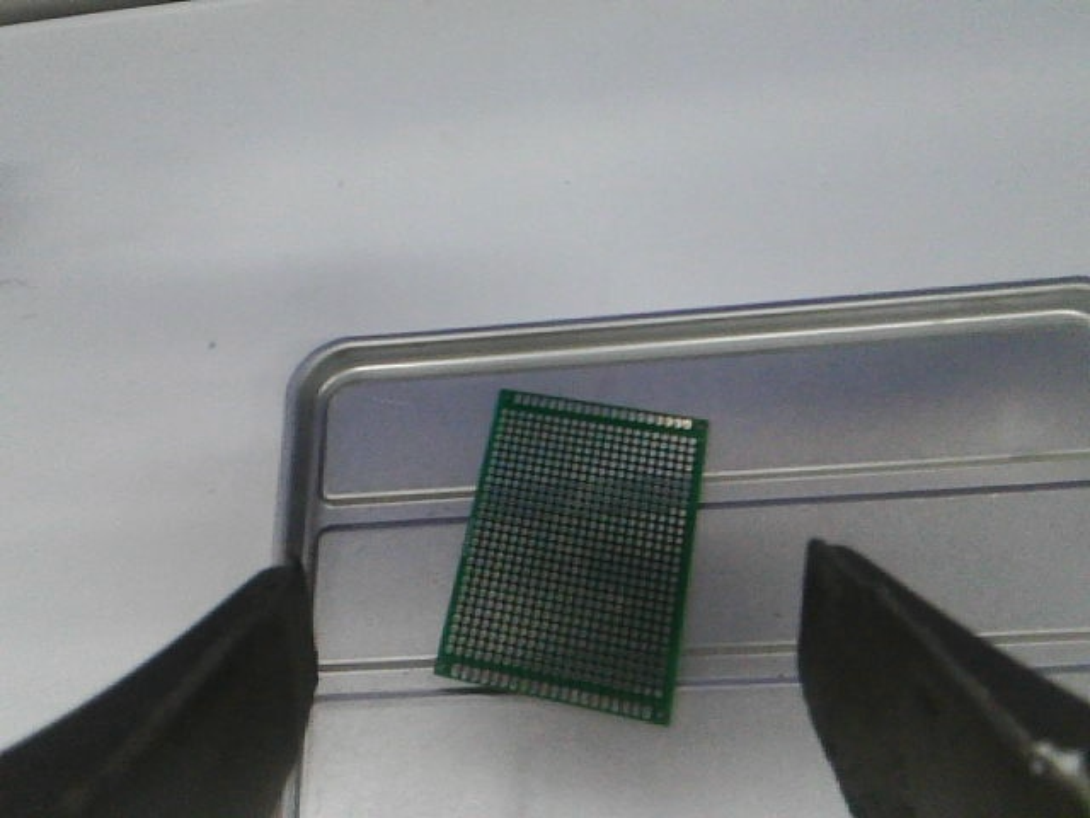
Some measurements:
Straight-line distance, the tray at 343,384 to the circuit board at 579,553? 0.088 meters
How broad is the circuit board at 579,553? 0.061 meters
